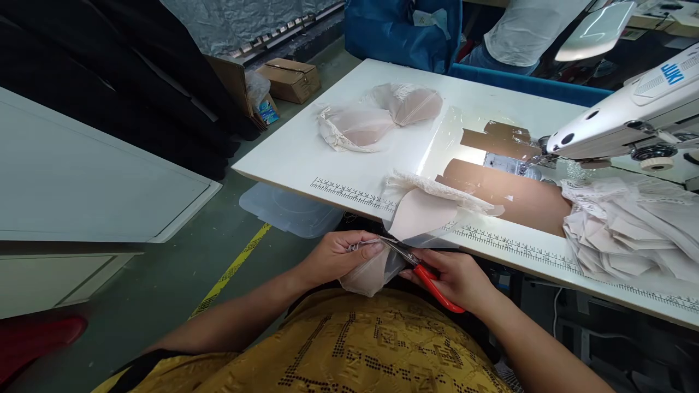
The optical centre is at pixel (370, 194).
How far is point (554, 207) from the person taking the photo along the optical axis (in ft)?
0.902

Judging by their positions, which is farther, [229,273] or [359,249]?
[229,273]

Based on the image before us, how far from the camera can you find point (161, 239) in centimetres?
95.9

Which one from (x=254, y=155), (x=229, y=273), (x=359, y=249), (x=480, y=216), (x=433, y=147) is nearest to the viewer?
(x=359, y=249)

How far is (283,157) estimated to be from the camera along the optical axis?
29.4 cm

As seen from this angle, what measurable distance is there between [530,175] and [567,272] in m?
0.197

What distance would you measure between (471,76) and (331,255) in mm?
708

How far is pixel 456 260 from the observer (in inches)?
8.19

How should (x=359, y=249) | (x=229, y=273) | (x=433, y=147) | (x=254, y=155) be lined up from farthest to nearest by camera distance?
(x=229, y=273) > (x=433, y=147) > (x=254, y=155) > (x=359, y=249)

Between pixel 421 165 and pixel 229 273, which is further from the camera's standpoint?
pixel 229 273

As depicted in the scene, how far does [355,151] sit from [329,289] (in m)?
0.335

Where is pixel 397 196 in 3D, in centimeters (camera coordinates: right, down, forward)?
(4.2, 0.4, 26.4)

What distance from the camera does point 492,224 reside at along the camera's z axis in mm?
252

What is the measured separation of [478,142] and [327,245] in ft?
1.189

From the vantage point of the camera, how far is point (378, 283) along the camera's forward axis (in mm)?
220

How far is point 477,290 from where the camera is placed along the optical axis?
0.196 meters

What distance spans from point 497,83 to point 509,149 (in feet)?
1.139

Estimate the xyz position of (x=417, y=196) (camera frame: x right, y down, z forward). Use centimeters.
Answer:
(7.0, 0.3, 25.3)

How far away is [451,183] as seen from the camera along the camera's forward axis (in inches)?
11.20

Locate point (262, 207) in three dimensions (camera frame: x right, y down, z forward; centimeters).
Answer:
(-45.1, 7.0, 72.0)

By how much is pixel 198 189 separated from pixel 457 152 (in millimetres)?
1340

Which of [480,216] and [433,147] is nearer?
[480,216]

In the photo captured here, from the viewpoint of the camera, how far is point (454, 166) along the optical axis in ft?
0.993
